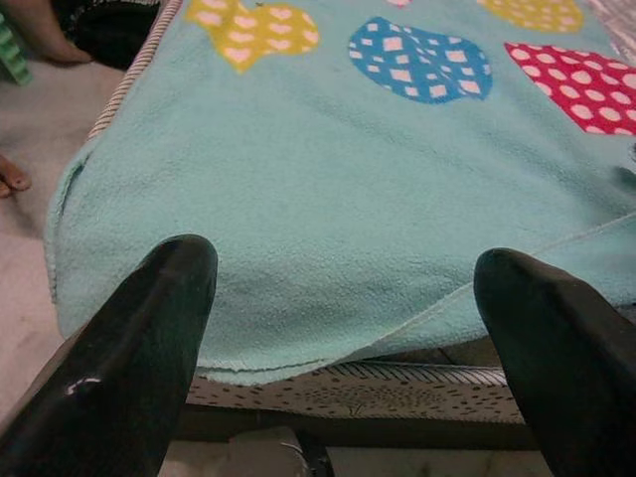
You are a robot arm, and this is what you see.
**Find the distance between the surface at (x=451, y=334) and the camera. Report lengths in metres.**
~0.205 metres.

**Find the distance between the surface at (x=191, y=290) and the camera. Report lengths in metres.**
~0.082 metres.

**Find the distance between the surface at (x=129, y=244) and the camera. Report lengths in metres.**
~0.193 metres.

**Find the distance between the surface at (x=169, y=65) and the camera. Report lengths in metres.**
~0.279 metres.

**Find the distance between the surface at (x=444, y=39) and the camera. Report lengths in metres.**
~0.393 metres.

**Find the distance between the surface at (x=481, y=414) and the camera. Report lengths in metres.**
~0.346 metres.

